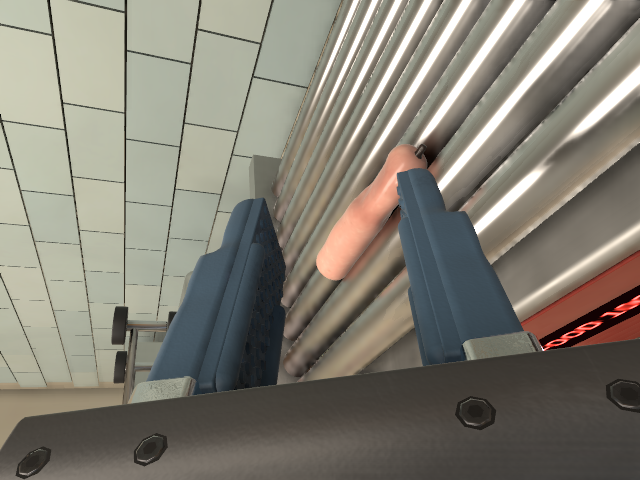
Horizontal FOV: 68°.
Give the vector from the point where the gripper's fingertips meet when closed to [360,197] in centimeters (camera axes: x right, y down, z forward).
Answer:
(1.7, -1.8, 11.1)

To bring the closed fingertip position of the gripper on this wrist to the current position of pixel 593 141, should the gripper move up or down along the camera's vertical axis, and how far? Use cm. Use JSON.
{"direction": "up", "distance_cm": 2.5}

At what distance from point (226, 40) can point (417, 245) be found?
1.783ft

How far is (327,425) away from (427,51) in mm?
221

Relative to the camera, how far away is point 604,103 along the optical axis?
140 mm

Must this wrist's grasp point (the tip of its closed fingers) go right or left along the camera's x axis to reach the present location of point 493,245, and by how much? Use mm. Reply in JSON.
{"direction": "right", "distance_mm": 65}

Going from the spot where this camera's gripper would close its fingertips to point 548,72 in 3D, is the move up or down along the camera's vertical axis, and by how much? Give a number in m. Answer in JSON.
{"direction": "up", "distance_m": 0.053}

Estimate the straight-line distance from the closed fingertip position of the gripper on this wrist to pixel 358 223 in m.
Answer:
0.11

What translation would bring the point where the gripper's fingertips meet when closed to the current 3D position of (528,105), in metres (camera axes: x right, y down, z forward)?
(0.072, -0.045, 0.023)

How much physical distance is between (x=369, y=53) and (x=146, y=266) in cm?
80.7

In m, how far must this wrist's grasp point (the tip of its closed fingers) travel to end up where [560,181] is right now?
0.08

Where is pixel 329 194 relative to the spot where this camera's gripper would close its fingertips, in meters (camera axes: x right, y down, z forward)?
(0.002, -0.030, 0.221)

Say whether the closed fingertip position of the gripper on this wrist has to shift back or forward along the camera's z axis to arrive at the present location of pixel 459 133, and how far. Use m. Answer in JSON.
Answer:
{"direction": "forward", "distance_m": 0.052}

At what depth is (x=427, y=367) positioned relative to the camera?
6.6 cm

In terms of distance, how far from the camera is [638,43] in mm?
130

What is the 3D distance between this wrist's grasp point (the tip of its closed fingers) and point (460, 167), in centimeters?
8.2

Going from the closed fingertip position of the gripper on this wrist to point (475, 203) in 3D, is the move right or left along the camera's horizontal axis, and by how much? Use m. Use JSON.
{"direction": "right", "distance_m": 0.057}

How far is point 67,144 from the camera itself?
69.3 centimetres

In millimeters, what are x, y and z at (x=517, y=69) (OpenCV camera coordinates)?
(73, -63, 174)

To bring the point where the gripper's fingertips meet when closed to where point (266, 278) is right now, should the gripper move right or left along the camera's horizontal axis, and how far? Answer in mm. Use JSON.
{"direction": "left", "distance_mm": 21}
